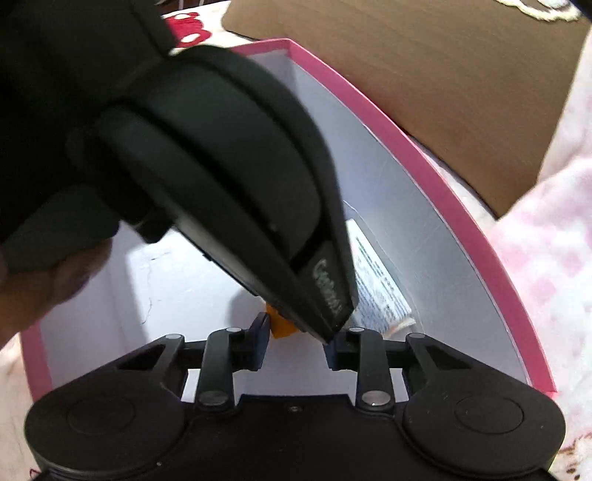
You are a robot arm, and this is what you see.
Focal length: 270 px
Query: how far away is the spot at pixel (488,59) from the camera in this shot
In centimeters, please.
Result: Maybe 14.3 centimeters.
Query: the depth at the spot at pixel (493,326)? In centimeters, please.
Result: 11.8 centimeters from the camera.
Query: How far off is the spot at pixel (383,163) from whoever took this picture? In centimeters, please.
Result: The depth is 15.9 centimeters.
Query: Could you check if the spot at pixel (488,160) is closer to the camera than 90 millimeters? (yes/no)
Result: no
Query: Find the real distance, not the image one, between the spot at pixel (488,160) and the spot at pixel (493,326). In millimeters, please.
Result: About 166 millimeters.
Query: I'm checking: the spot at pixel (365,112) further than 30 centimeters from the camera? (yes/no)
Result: no
